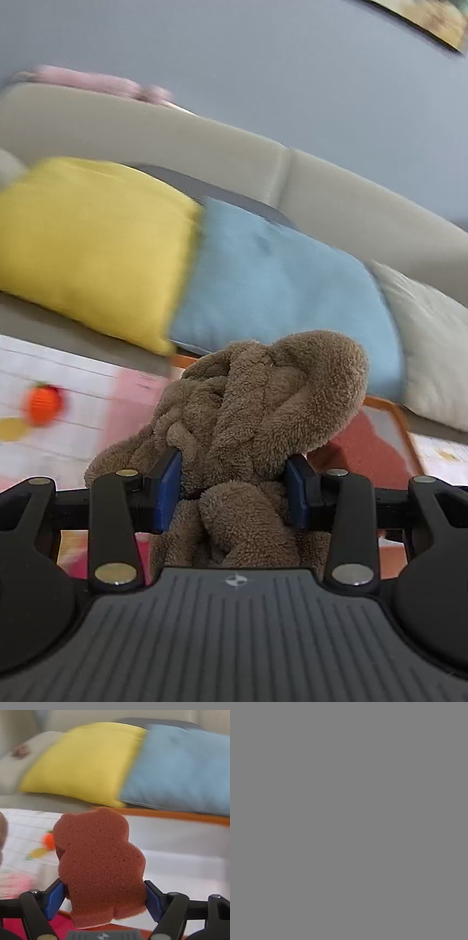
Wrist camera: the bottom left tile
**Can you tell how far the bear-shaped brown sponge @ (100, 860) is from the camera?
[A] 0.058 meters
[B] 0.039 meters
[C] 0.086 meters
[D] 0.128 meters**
D

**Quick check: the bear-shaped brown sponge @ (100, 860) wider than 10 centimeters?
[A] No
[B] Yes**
A

